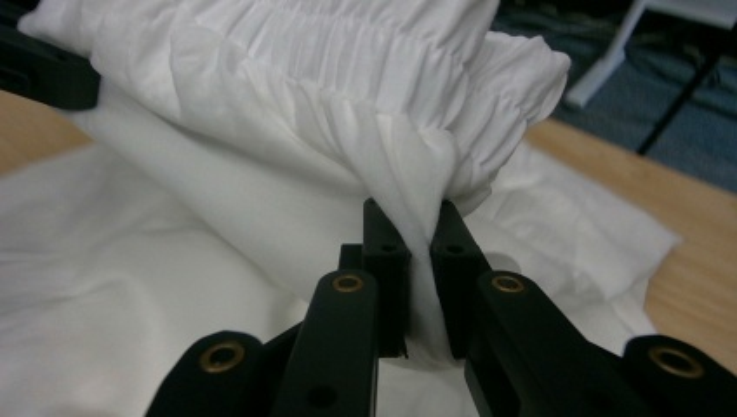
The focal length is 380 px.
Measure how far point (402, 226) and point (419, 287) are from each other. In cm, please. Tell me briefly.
Around 1.5 centimetres, point to point.

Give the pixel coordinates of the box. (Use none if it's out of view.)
none

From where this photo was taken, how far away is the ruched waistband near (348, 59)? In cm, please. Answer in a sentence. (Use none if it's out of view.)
I'd say 10.1 centimetres.

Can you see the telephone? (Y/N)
N

